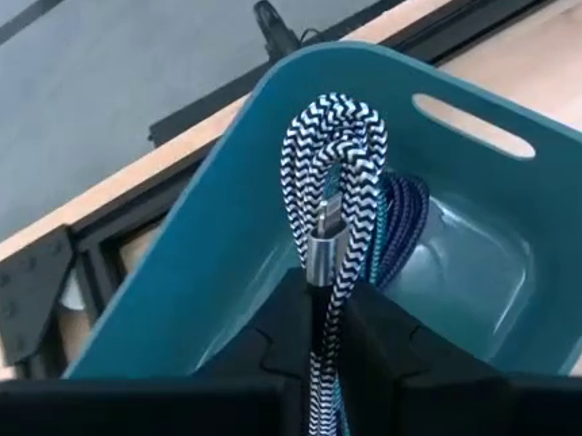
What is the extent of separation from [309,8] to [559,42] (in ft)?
3.936

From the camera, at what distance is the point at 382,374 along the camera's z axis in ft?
0.211

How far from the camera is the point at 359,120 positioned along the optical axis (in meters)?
0.085

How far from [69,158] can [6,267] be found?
132.6 cm

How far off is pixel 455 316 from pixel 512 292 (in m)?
0.027

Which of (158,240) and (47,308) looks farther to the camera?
(47,308)

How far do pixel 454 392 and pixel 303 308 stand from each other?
40mm

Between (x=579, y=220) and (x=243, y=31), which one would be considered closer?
(x=579, y=220)

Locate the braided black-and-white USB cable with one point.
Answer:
[332, 186]

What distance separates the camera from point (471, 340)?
0.198 meters

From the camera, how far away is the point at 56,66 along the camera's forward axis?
1541 millimetres

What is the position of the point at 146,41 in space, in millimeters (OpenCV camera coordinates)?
(-483, -591, 1443)

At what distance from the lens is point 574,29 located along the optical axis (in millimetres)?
217

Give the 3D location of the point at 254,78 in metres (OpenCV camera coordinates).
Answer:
(-0.056, -0.214, 0.671)

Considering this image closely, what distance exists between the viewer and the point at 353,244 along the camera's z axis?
8.9cm

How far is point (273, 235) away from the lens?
0.709 feet

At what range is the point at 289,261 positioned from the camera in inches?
8.62

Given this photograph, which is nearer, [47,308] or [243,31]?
[47,308]
